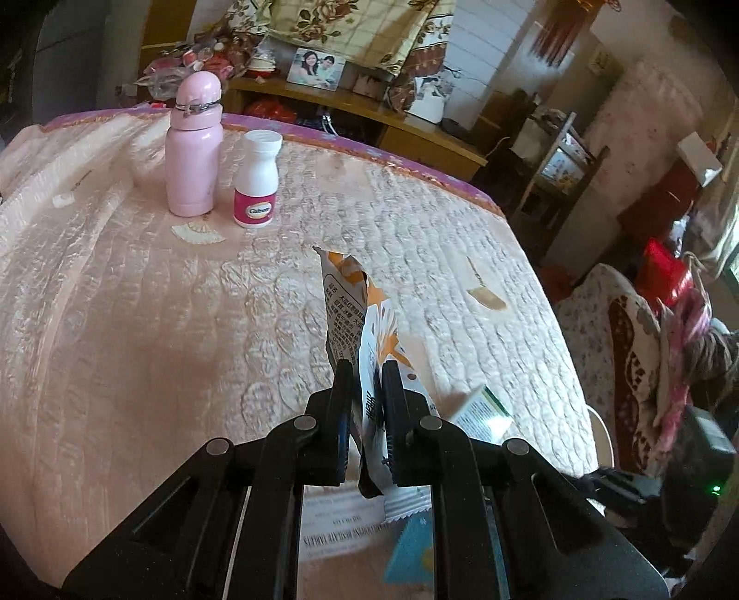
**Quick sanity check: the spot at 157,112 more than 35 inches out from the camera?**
No.

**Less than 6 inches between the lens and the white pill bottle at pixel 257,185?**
No.

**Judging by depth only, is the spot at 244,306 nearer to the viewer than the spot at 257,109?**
Yes.

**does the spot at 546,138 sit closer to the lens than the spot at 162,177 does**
No.

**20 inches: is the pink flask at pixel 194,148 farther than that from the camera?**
No.

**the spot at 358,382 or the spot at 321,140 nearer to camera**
The spot at 358,382.

